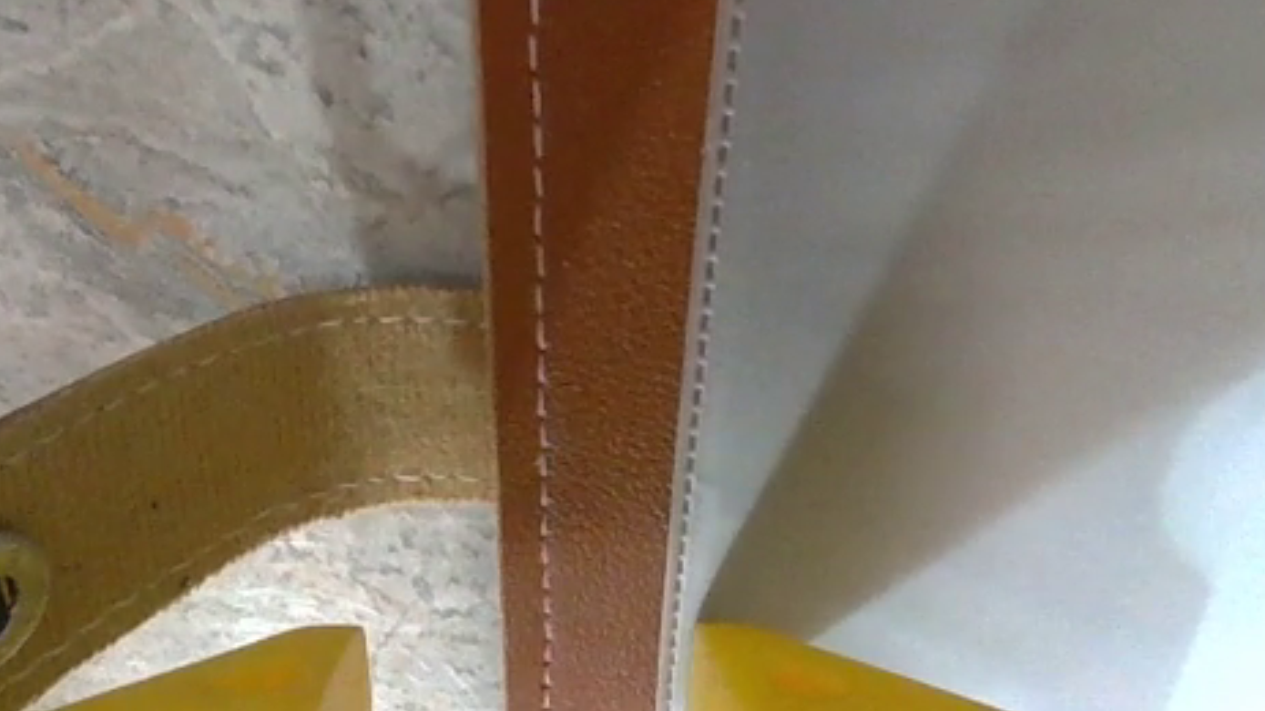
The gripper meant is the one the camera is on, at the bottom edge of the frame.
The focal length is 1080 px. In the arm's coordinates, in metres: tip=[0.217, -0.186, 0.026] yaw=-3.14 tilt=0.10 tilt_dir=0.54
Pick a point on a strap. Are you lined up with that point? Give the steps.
Strap: at (252, 417)
Going straight down, the gripper lands at: (527, 665)
Gap right in the picture ≈ -0.022 m
Gap up in the picture ≈ 0.024 m
Picture right, in the arm's axes = (cos(yaw), sin(yaw)) = (cos(-3.14), sin(-3.14)) = (-1.000, -0.002)
Picture up, in the arm's axes = (-sin(yaw), cos(yaw)) = (0.002, -1.000)
Move = gap right · picture right + gap up · picture up = -0.022 · (-1.000, -0.002) + 0.024 · (0.002, -1.000) = (0.022, -0.024) m
Goal = tip + move = (0.217, -0.186) + (0.022, -0.024) = (0.239, -0.210) m
Length of the move = √(0.022² + (-0.024)²) = 0.033 m
Lined up (within 0.02 m)? 0.033 ≥ 0.02, so no
